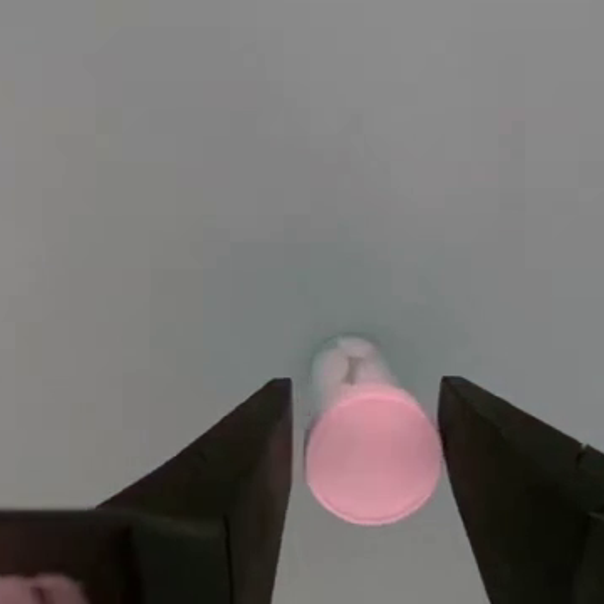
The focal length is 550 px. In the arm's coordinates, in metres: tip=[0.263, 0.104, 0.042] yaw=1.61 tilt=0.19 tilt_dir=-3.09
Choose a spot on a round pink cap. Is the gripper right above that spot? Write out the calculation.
Round pink cap: at (371, 442)
Where the gripper would land: (365, 397)
Gap right in the picture ≈ 0.000 m
Gap up in the picture ≈ -0.004 m
Picture right, in the arm's axes = (cos(yaw), sin(yaw)) = (cos(1.61), sin(1.61)) = (-0.039, 0.999)
Picture up, in the arm's axes = (-sin(yaw), cos(yaw)) = (-0.999, -0.039)
Move = gap right × picture right + gap up × picture up = 0.000 × (-0.039, 0.999) + (-0.004) × (-0.999, -0.039) = (0.004, 0.000) m
New position = tip + move = (0.263, 0.104) + (0.004, 0.000) = (0.267, 0.104) m
Length of the move = √(0.004² + 0.000²) = 0.004 m
Lined up (within 0.02 m)? 0.004 < 0.02, so yes
